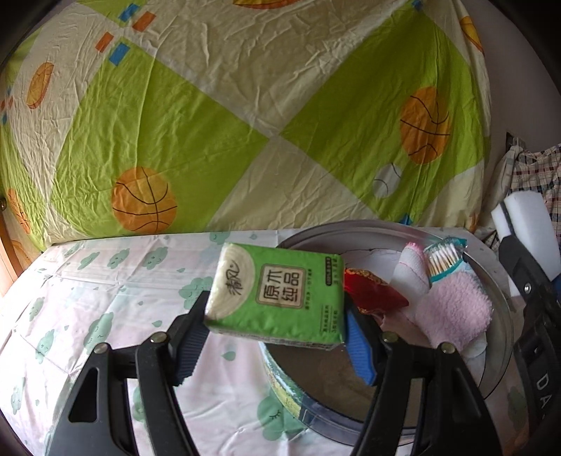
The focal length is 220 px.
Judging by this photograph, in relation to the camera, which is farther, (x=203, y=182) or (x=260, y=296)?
(x=203, y=182)

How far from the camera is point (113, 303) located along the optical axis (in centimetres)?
23.4

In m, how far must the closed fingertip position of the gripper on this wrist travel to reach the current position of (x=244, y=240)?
0.253

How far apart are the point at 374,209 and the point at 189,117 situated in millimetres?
366

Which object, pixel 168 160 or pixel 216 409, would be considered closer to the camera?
pixel 216 409

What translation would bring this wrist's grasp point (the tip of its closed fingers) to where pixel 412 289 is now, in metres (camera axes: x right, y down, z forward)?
(0.142, 0.016, 0.053)

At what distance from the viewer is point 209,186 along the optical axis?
1.144ft

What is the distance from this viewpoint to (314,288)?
10.1 centimetres

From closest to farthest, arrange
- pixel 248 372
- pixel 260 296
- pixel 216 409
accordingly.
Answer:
pixel 260 296
pixel 216 409
pixel 248 372

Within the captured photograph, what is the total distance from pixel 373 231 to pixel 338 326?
0.234 meters

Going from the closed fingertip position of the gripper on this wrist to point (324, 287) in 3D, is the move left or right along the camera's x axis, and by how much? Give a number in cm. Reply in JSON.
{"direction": "right", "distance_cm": 2.5}

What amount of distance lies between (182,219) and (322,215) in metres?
0.267

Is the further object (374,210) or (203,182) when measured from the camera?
(374,210)

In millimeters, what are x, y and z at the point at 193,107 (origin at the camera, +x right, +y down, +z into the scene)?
(-120, -198, 261)

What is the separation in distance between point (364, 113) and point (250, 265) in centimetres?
34.0

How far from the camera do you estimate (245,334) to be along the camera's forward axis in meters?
0.092

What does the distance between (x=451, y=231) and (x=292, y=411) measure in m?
0.492

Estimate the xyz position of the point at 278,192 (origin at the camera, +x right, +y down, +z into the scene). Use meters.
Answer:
(0.008, -0.083, 0.374)

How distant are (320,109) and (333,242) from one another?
0.209 meters

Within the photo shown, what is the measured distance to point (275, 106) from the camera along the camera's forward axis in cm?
27.6

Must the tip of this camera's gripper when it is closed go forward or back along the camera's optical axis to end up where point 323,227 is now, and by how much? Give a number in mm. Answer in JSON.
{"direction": "forward", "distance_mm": 143}

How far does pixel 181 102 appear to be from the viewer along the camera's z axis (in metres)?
0.254

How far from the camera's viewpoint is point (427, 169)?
0.335 m

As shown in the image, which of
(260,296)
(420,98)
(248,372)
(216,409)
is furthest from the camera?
(420,98)

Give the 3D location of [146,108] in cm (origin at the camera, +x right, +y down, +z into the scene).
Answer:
(-20.3, -20.9, 24.9)

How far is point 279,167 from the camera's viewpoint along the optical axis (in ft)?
1.132

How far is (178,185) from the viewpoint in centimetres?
33.5
